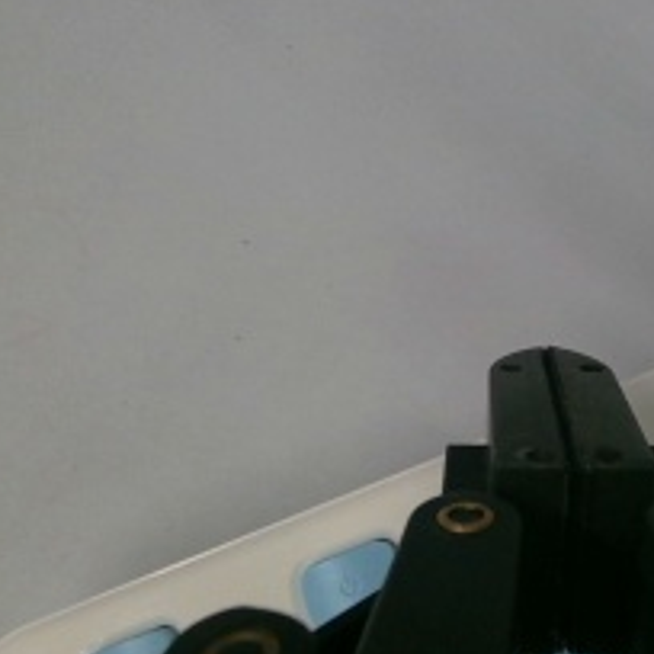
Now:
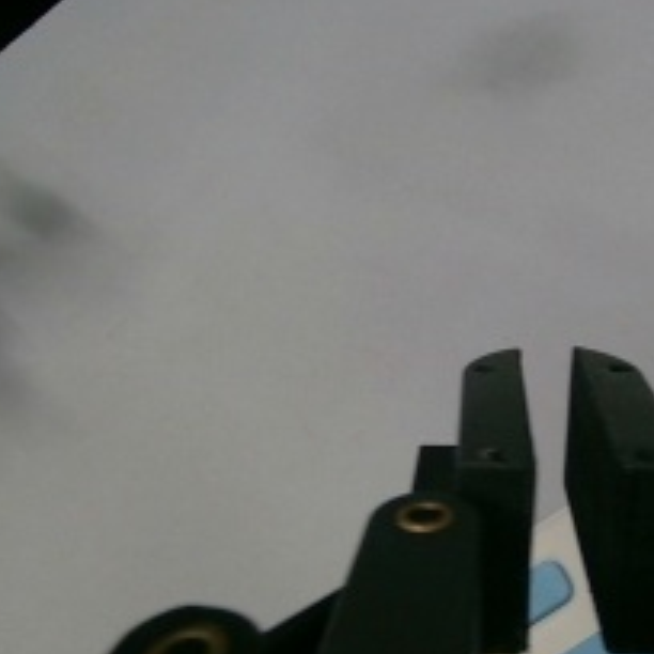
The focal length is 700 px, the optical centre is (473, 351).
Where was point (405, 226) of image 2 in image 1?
[163, 34]
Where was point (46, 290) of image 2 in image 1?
out of view
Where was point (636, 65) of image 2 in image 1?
out of view
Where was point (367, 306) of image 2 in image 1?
[82, 147]
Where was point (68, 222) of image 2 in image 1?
out of view
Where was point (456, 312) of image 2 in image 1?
[199, 187]
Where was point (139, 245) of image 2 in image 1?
out of view
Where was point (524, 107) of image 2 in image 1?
out of view
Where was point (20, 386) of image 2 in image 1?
out of view
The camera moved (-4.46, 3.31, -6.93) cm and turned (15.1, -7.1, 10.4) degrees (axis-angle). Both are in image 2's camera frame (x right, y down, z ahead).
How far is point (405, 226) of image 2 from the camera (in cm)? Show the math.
Same point in image 1: (163, 34)
Lens distortion: small
Without the rotation = (163, 34) rotated by (-15.1, 7.1, -10.4) degrees = (248, 291)
Parallax in x = 248 - 405 = -157 px
Pixels from centre = 248 - 473 = -225 px
Depth = (focal length · move right - pixels from centre · move ahead) / parallax = (700 · (-4.46) - (-225) · (-6.93)) / (-157) = (-3122 - 1559.25) / (-157) = -4681.25 / (-157) = 29.8 cm
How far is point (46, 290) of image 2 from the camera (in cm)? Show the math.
Same point in image 1: out of view, so can't triangulate
Depth by eye ≈ 35.6 cm
